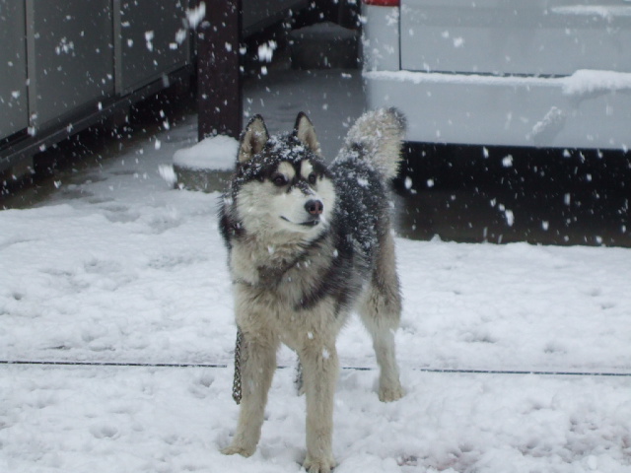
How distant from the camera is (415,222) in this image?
645 centimetres

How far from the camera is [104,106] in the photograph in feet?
26.0

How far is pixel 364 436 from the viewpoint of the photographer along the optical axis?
366 cm

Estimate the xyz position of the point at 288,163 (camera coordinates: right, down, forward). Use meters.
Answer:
(-0.10, -0.26, 3.28)

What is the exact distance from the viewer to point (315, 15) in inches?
596

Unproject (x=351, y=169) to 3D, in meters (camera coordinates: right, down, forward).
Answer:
(0.16, -0.29, 4.02)

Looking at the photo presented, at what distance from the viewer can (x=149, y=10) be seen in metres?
8.81

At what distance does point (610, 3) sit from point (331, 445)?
3.11 metres

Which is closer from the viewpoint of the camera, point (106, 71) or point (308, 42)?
point (106, 71)

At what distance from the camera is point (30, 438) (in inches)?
139

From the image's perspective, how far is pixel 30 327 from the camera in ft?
15.0

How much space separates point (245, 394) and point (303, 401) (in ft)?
1.69

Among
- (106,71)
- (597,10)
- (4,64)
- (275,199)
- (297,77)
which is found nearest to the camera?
(275,199)

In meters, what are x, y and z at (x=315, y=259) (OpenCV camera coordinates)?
(0.00, 0.08, 3.41)

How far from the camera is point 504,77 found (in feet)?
17.7

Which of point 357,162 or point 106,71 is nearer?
point 357,162

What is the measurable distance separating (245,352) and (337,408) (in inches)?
24.4

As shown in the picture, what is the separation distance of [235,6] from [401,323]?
122 inches

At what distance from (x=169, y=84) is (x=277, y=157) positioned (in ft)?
21.2

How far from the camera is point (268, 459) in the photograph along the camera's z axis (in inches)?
137

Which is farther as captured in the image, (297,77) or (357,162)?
(297,77)

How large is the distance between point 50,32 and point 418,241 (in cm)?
325

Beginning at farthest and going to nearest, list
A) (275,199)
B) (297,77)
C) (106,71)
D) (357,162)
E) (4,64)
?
1. (297,77)
2. (106,71)
3. (4,64)
4. (357,162)
5. (275,199)
